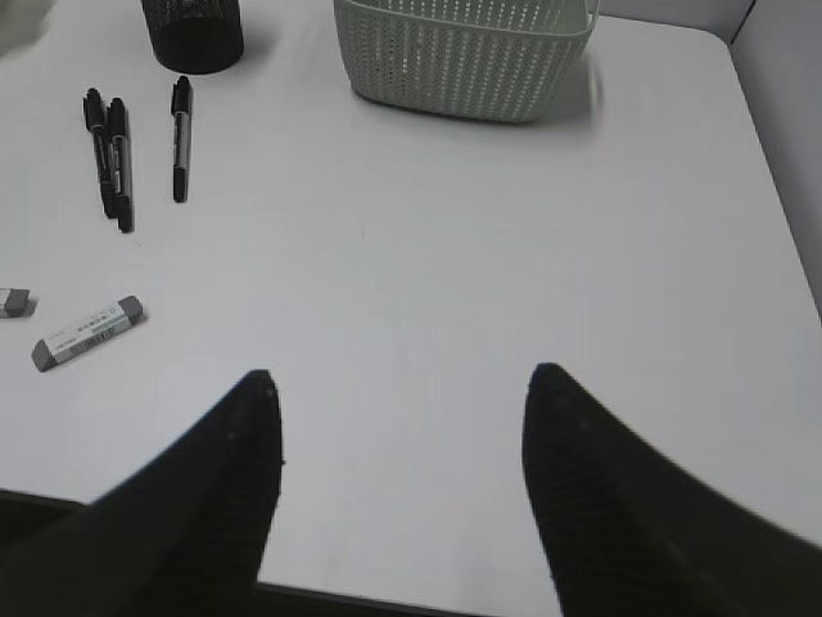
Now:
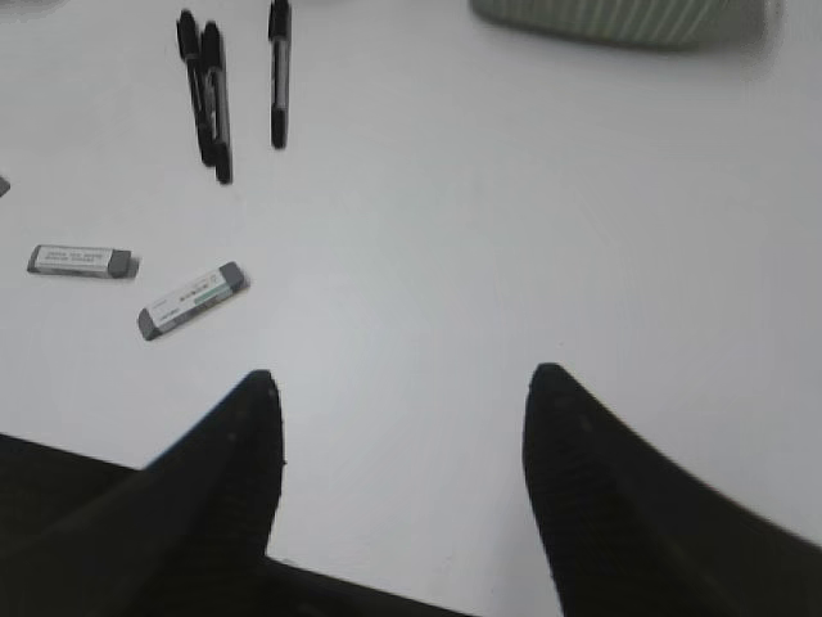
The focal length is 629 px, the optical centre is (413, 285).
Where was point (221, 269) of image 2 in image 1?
[120, 302]
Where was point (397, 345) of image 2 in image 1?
[294, 360]
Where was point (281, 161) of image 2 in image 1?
[182, 212]
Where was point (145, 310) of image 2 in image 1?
[42, 341]
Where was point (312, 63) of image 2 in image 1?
[211, 134]
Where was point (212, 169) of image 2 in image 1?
[114, 220]
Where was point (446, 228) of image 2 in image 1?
[336, 261]
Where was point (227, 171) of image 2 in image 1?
[130, 221]
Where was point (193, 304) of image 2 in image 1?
[91, 333]
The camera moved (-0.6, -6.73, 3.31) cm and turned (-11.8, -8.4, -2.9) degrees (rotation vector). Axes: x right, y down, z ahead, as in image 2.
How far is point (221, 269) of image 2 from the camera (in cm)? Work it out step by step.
Match in image 1: (120, 302)
Lens distortion: small
Without the rotation = (120, 302) rotated by (11.8, 8.4, 2.9) degrees = (225, 162)
Shift in y = 162 - 269 = -107 px
Pixels from centre = 162 - 285 = -123 px
Depth = (focal length * move down - pixels from centre * move ahead) / shift = (629 * (-6.73) - (-123) * 3.31) / (-107) = (-4233.17 - (-407.13)) / (-107) = -3826.04 / (-107) = 35.8 cm
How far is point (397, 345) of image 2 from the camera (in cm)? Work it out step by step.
Match in image 1: (294, 360)
Lens distortion: small
Without the rotation = (294, 360) rotated by (11.8, 8.4, 2.9) degrees = (388, 226)
Shift in y = 226 - 345 = -119 px
Pixels from centre = 226 - 285 = -59 px
Depth = (focal length * move down - pixels from centre * move ahead) / shift = (629 * (-6.73) - (-59) * 3.31) / (-119) = (-4233.17 - (-195.29)) / (-119) = -4037.88 / (-119) = 33.9 cm
